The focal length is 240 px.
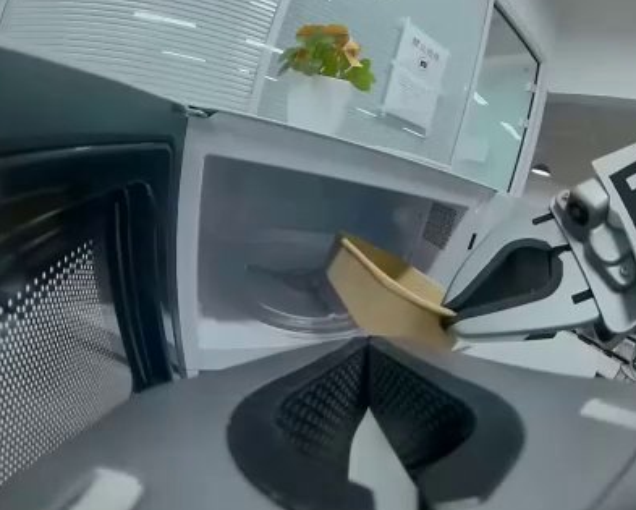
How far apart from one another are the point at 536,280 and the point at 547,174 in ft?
11.52

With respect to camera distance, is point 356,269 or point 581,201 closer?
point 581,201

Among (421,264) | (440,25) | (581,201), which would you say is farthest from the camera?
(440,25)

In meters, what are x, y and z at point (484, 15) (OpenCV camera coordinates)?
(0.940, -1.436, 0.818)

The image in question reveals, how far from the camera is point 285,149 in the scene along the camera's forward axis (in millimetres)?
170

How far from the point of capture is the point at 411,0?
2.320 feet

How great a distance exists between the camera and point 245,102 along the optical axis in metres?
0.75

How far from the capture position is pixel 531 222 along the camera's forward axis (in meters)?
0.14

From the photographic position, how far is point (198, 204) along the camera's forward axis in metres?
0.18

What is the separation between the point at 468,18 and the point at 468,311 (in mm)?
1658

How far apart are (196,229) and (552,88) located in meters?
2.66

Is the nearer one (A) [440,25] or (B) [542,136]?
(A) [440,25]

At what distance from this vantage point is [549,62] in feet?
3.60

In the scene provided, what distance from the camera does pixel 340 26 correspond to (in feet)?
0.63

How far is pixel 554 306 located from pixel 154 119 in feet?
0.78

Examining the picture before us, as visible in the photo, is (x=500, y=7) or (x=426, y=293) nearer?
(x=426, y=293)

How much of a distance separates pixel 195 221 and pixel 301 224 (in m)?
0.34

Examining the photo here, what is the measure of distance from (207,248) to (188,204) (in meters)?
0.24

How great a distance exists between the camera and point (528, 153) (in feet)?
4.92

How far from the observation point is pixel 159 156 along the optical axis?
0.11 metres

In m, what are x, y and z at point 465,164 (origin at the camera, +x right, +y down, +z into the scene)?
(0.937, -0.575, 1.310)

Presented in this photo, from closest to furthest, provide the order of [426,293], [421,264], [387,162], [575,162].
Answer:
[387,162] → [426,293] → [421,264] → [575,162]

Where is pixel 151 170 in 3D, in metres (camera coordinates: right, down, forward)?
(-0.084, -0.038, 0.109)
